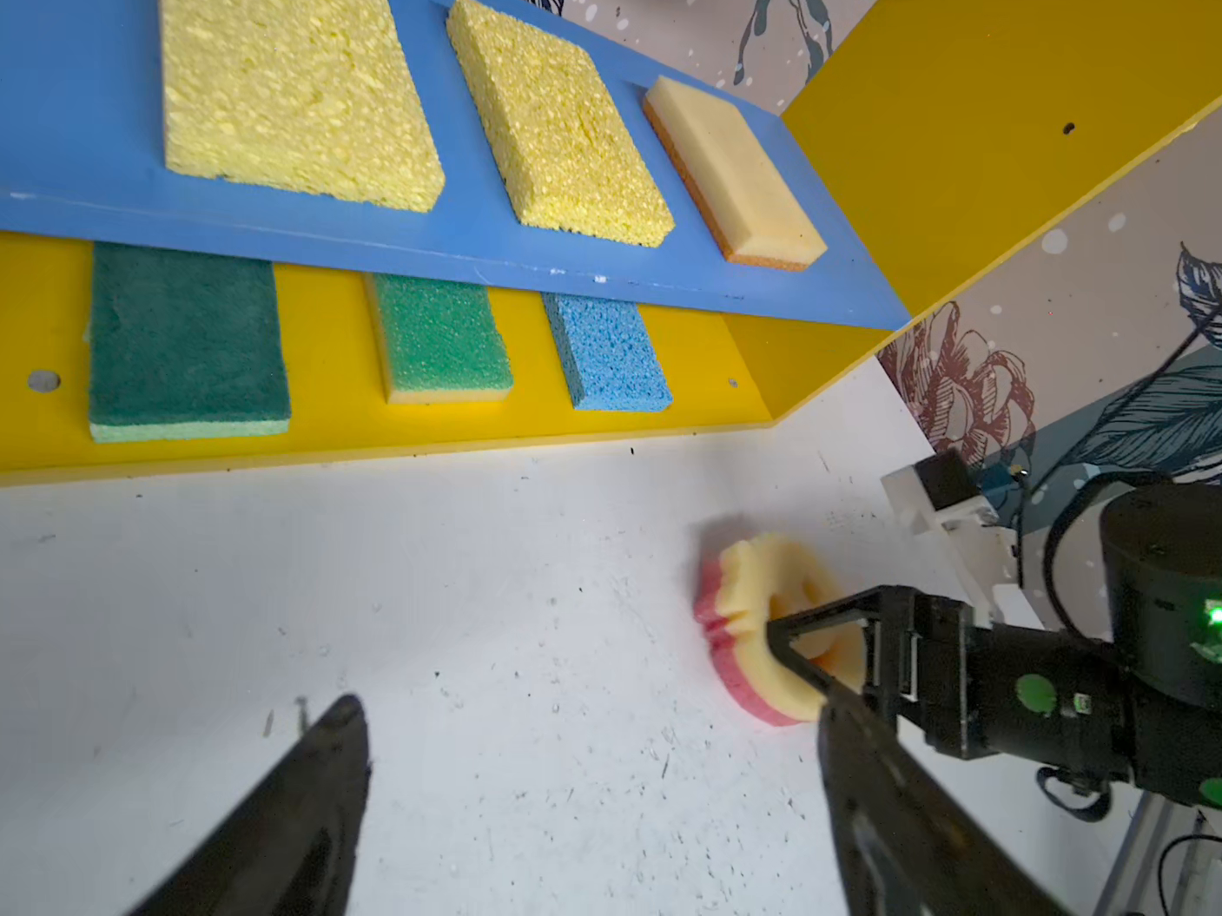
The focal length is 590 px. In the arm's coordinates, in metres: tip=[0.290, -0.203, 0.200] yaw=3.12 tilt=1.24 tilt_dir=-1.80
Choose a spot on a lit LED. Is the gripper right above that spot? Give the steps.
Lit LED: pixel (1217, 617)
Spot straight below the gripper: (324, 833)
Error right in the image ≈ 0.240 m
Error up in the image ≈ 0.051 m
Image right, in the arm's axes = (cos(yaw), sin(yaw)) = (cos(3.12), sin(3.12)) = (-1.000, 0.022)
Image up, in the arm's axes = (-sin(yaw), cos(yaw)) = (-0.022, -1.000)
Move = error right · image right + error up · image up = 0.240 · (-1.000, 0.022) + 0.051 · (-0.022, -1.000) = (-0.241, -0.046) m
New position = tip + move = (0.290, -0.203) + (-0.241, -0.046) = (0.049, -0.249) m
Length of the move = √((-0.241)² + (-0.046)²) = 0.245 m
Lined up (within 0.02 m)? 0.245 ≥ 0.02, so no
